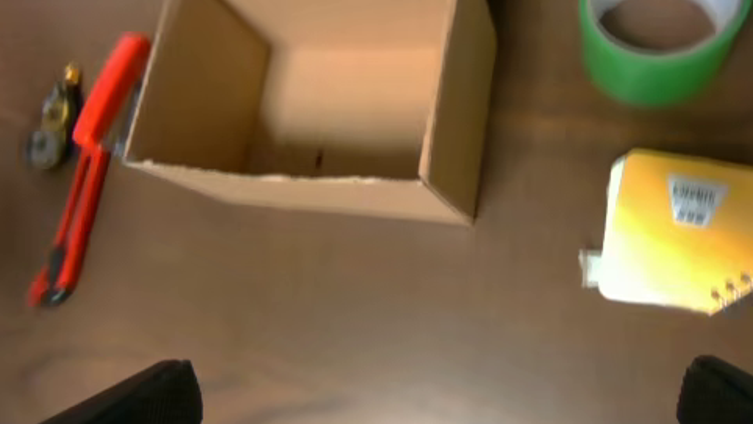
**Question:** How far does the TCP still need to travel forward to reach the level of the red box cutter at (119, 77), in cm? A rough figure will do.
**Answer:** 34 cm

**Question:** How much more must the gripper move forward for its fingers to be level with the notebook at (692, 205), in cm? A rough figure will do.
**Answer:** 18 cm

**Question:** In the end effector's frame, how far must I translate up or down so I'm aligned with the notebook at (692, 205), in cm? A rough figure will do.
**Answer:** down: 4 cm

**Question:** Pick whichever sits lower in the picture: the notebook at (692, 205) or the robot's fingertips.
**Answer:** the robot's fingertips

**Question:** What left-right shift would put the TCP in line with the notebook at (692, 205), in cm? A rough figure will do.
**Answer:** right: 14 cm

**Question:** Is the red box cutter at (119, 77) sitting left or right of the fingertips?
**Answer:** left

